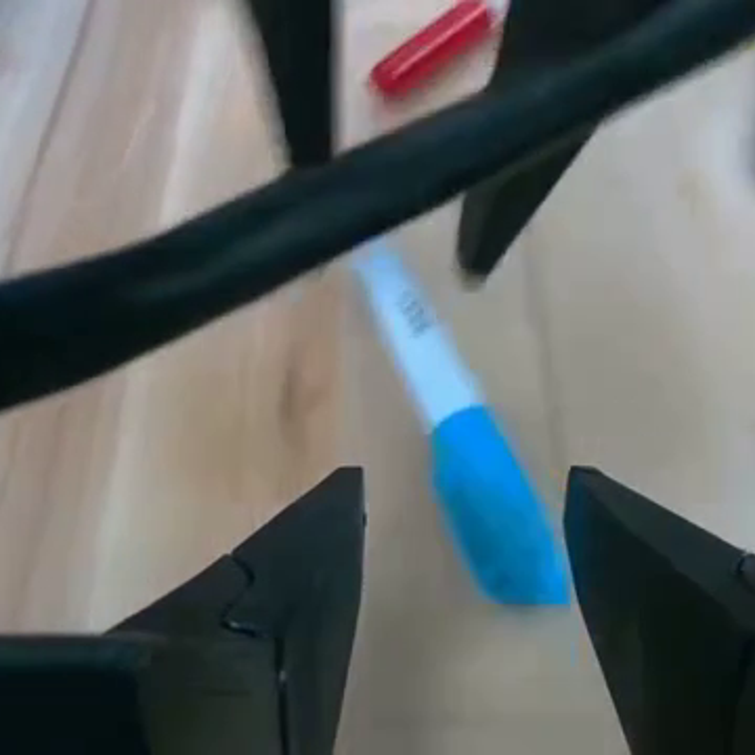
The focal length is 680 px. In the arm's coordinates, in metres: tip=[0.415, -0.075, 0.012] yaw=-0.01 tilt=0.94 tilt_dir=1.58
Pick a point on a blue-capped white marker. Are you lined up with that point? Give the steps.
Blue-capped white marker: pixel (456, 449)
Going straight down, the gripper lands at: (466, 529)
Error right in the picture ≈ -0.001 m
Error up in the picture ≈ 0.015 m
Picture right, in the arm's axes = (cos(yaw), sin(yaw)) = (cos(-0.01), sin(-0.01)) = (1.000, -0.010)
Picture up, in the arm's axes = (-sin(yaw), cos(yaw)) = (0.010, 1.000)
Move = error right × picture right + error up × picture up = -0.001 × (1.000, -0.010) + 0.015 × (0.010, 1.000) = (-0.001, 0.015) m
Target = tip + move = (0.415, -0.075) + (-0.001, 0.015) = (0.414, -0.060) m
Length of the move = √((-0.001)² + 0.015²) = 0.015 m
Lined up (within 0.02 m)? 0.015 < 0.02, so yes
